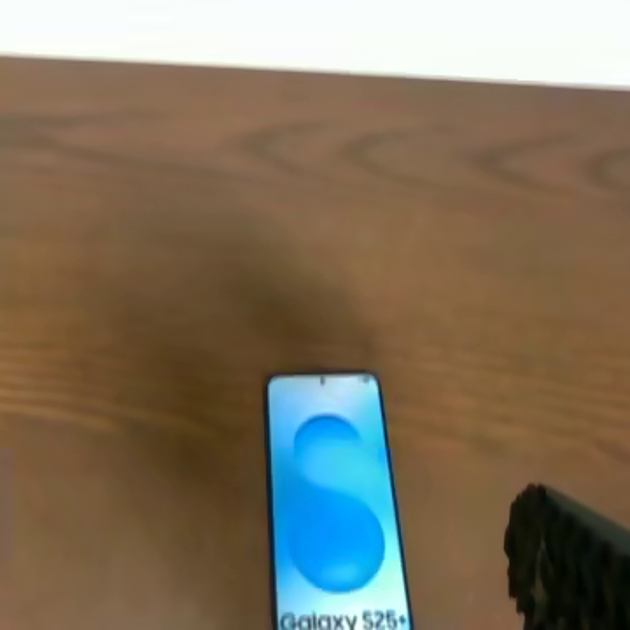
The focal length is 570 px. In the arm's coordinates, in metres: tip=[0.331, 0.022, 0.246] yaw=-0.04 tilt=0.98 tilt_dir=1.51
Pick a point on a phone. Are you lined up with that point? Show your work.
Phone: pixel (340, 587)
Going straight down, the gripper lands at: (228, 602)
Error right in the image ≈ 0.062 m
Error up in the image ≈ 0.007 m
Image right, in the arm's axes = (cos(yaw), sin(yaw)) = (cos(-0.04), sin(-0.04)) = (0.999, -0.040)
Image up, in the arm's axes = (-sin(yaw), cos(yaw)) = (0.040, 0.999)
Move = error right × image right + error up × image up = 0.062 × (0.999, -0.040) + 0.007 × (0.040, 0.999) = (0.062, 0.005) m
Target = tip + move = (0.331, 0.022) + (0.062, 0.005) = (0.393, 0.027) m
Distance to move = √(0.062² + 0.005²) = 0.062 m
Lined up (within 0.02 m)? 0.062 ≥ 0.02, so no
